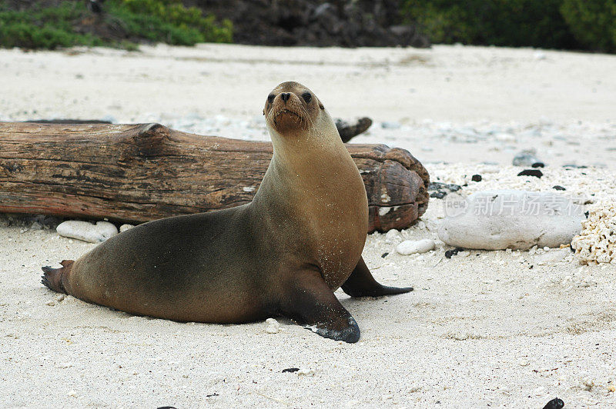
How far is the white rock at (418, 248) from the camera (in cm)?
1035.9
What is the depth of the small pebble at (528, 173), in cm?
1296.9
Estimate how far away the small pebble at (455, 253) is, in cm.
1003.9
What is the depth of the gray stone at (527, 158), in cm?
1506.2
